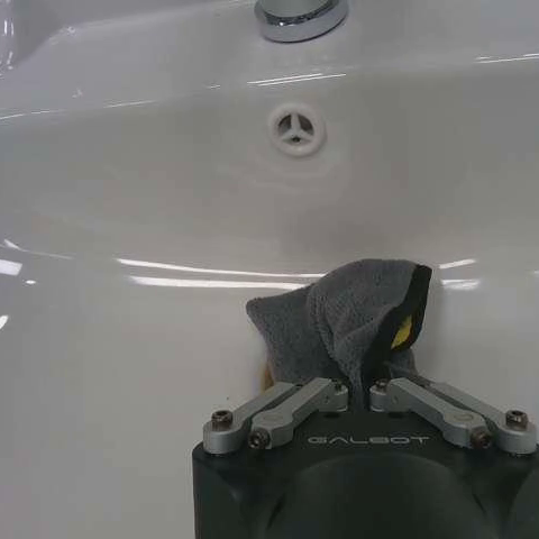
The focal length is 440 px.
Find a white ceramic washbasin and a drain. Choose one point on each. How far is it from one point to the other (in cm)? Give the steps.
White ceramic washbasin: pixel (510, 143), depth ≈ 21.1 cm
Drain: pixel (295, 124), depth ≈ 21.8 cm
Gap in the image plane ≈ 10.5 cm
Depth gap = 21.8 − 21.1 = 0.7 cm
Distance = √(gap in the image plane² + depth gap²) = √(10.5² + 0.7²) = 10.5 cm
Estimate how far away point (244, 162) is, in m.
0.235
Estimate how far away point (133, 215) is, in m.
0.263
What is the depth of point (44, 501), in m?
0.236
